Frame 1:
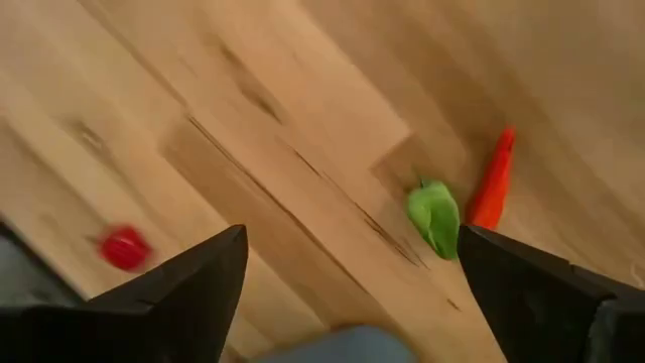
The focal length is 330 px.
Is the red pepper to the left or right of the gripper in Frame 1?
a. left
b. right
b. right
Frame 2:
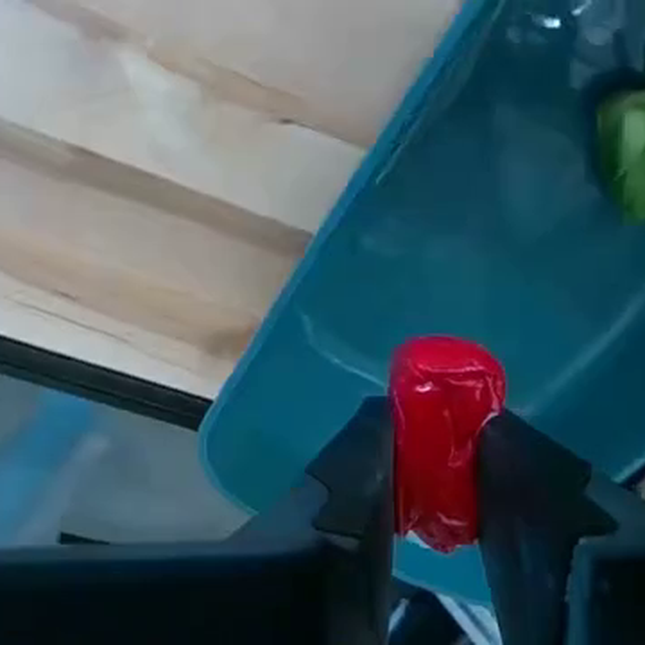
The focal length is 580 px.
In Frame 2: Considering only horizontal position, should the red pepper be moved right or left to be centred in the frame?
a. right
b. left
b. left
